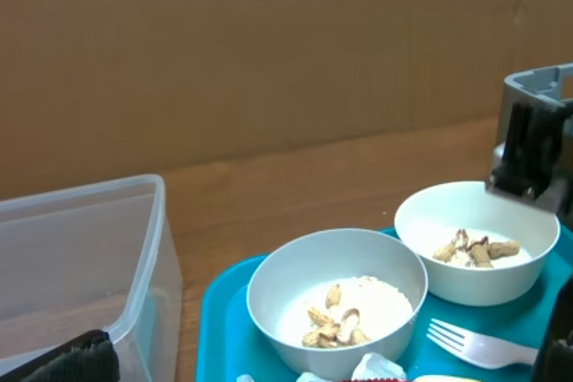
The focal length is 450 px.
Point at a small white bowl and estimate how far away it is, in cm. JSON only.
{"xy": [451, 206], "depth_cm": 39.1}
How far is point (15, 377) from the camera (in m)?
0.070
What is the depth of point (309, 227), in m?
0.449
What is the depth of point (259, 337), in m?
0.326
